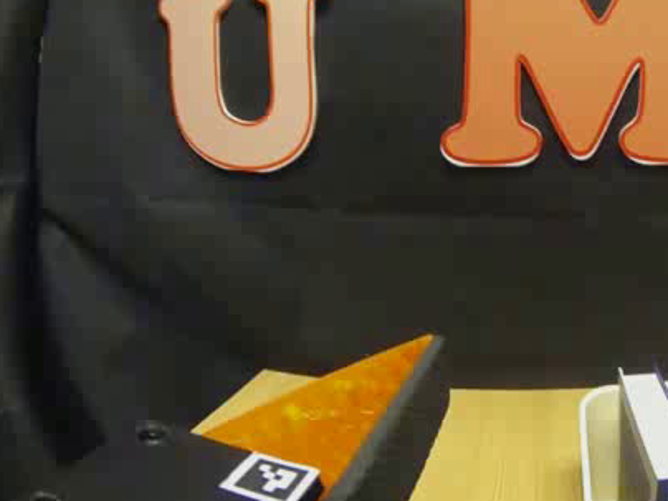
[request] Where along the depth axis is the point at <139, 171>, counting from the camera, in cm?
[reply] 89.4 cm
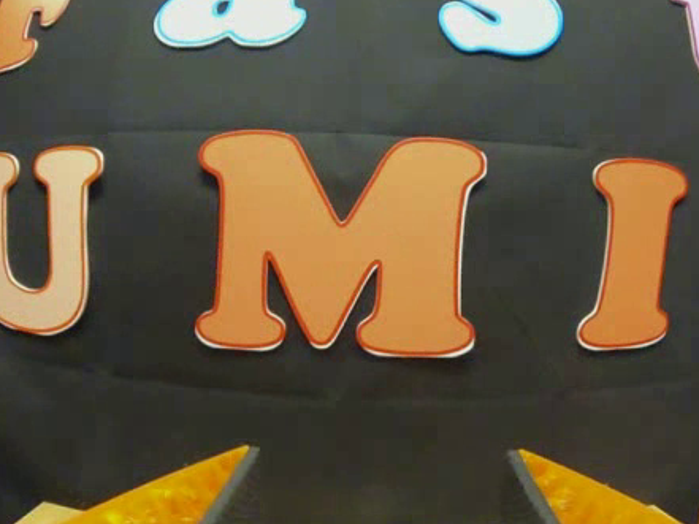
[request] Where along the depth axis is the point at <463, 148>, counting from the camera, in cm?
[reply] 64.4 cm
